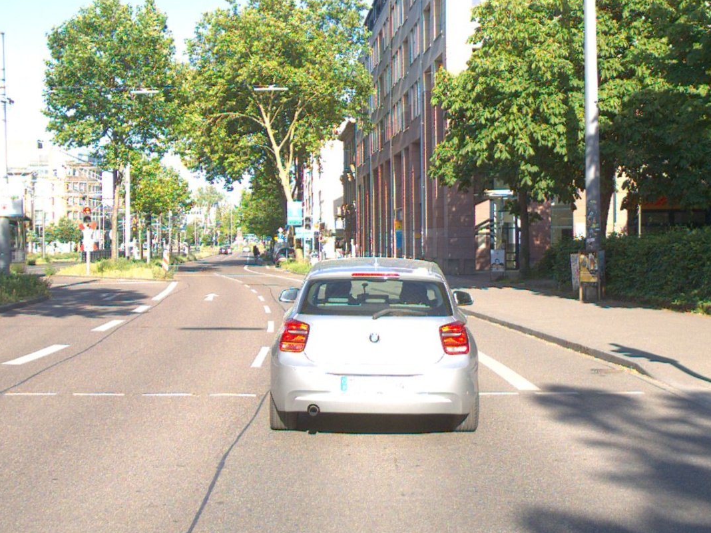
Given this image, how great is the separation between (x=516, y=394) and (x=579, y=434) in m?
2.44

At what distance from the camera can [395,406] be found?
878 cm

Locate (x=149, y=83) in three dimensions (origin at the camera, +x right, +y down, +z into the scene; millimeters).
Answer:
(-10025, -8515, 52371)

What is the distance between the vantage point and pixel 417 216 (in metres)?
65.1

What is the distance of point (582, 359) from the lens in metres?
15.5

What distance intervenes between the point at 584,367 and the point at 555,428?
5.04 metres

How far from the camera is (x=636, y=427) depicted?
31.3 ft

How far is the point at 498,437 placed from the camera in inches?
359

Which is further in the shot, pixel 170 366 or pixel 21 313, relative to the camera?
pixel 21 313

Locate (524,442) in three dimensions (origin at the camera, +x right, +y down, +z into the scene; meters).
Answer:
(1.41, 1.39, 8.93)

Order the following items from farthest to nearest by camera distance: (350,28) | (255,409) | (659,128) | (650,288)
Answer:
1. (350,28)
2. (659,128)
3. (650,288)
4. (255,409)

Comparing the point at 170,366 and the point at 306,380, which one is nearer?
the point at 306,380

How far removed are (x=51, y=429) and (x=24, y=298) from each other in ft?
69.4

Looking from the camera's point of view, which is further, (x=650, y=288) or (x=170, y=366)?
(x=650, y=288)

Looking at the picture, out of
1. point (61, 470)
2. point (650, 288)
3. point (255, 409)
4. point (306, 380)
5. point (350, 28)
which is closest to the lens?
point (61, 470)

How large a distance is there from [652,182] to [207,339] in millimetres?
15344

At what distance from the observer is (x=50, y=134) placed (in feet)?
181

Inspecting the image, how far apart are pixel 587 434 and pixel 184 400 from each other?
4.31 meters

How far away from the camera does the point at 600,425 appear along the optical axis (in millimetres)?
9701

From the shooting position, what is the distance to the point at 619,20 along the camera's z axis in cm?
3243

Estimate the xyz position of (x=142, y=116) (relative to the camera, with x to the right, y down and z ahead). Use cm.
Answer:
(-1054, -712, 5341)

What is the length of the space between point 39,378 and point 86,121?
1709 inches

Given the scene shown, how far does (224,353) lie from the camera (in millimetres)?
16507
